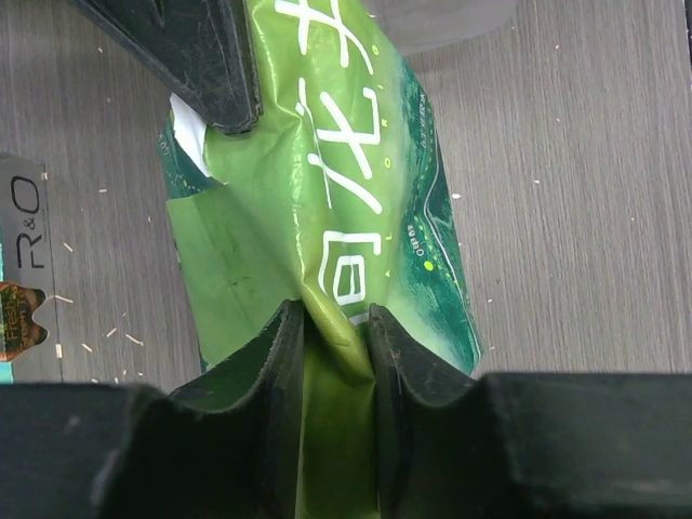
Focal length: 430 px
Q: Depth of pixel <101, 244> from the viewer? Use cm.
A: 30.1
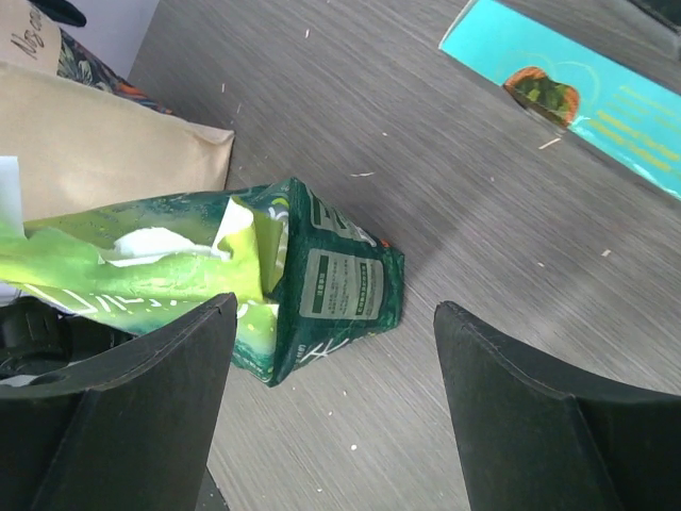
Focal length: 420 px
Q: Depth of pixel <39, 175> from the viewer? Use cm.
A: 35.9
